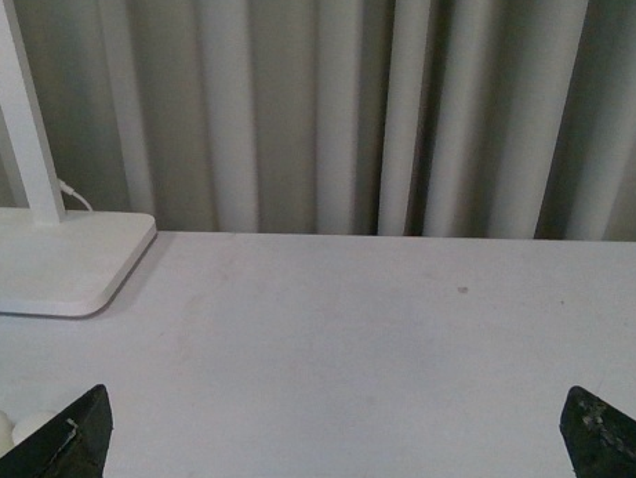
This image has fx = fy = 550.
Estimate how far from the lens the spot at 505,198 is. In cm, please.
Approx. 55.5 cm
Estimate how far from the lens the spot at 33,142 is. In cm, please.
Approx. 47.9 cm
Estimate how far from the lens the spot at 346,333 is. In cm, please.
Approx. 40.5 cm
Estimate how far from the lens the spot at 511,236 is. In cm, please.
Approx. 55.9 cm
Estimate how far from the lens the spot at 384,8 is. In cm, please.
Approx. 50.5 cm
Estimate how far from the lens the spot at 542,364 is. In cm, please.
Approx. 38.1 cm
